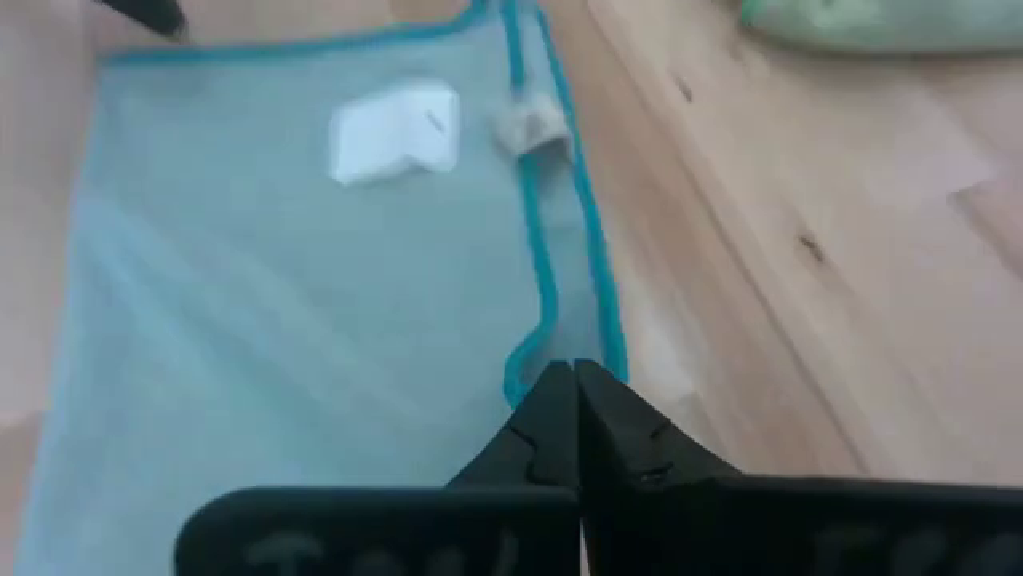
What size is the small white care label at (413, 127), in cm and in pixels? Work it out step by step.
Real size ≈ 5.0 cm
Edge pixels: (330, 139), (459, 122)
Apparent size = sqrt((459 - 330)^2 + (139 - 122)^2) = 130 px
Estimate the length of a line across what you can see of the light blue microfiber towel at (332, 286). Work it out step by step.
Real size ≈ 19.0 cm
Edge pixels: (65, 325), (603, 248)
Apparent size = sqrt((603 - 65)^2 + (325 - 248)^2) = 543 px
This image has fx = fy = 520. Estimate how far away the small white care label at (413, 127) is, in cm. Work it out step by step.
Distance from the camera = focal length * real size / apparent size = 520 * 5.0 / 130 = 20.0 cm
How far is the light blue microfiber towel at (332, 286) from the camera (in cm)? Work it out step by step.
Distance from the camera = focal length * real size / apparent size = 520 * 19.0 / 543 = 18.2 cm
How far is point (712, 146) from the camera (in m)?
0.188
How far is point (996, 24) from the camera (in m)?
0.177
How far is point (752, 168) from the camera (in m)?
0.183
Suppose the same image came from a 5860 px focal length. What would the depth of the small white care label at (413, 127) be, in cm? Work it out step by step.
Distance from the camera = focal length * real size / apparent size = 5860 * 5.0 / 130 = 225.4 cm
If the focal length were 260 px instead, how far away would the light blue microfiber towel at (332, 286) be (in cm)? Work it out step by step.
Distance from the camera = focal length * real size / apparent size = 260 * 19.0 / 543 = 9.1 cm
